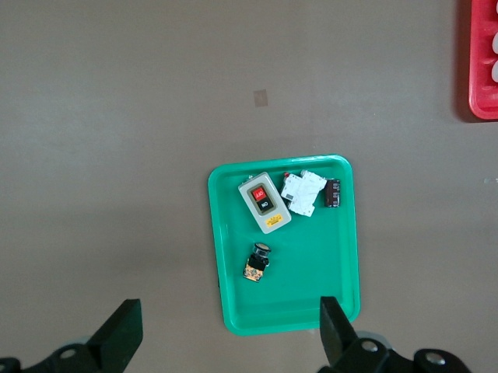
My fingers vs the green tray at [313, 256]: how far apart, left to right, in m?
Right 0.131 m.
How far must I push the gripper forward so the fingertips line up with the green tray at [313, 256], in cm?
41.3 cm.
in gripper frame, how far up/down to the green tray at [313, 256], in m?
Down 0.104 m.
